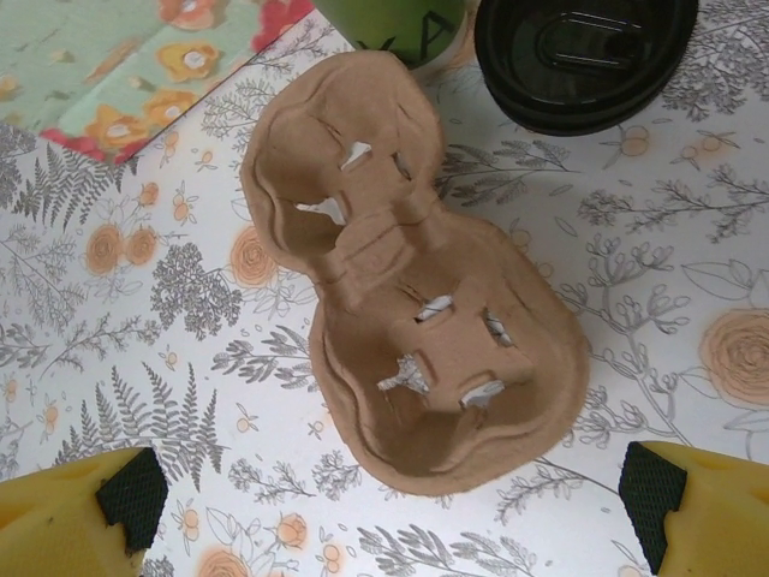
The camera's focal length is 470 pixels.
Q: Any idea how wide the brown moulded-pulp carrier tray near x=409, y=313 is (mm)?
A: 95mm
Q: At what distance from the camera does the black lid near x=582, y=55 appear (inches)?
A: 8.4in
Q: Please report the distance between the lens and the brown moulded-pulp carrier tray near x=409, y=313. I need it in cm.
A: 23.7cm
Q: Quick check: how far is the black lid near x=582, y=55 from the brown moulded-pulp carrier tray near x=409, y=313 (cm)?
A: 14.5cm
